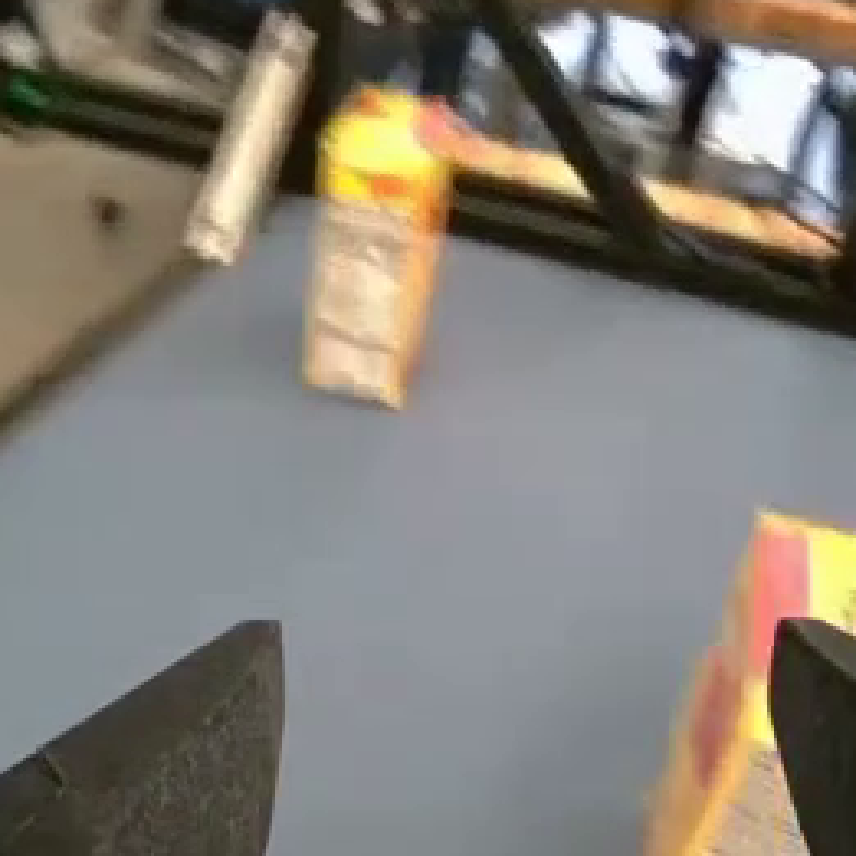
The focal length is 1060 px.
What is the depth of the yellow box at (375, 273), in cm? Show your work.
Physical size ≈ 13.9 cm
Edge pixels: (364, 399), (393, 92)
Size in the image = √((393 − 364)² + (399 − 92)²) = 308 px
Depth = focal length × physical size ÷ size in the image = 1060 × 13.9 ÷ 308 = 47.8 cm
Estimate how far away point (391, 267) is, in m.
0.461
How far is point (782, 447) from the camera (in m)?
0.532
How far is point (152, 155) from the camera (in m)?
0.713
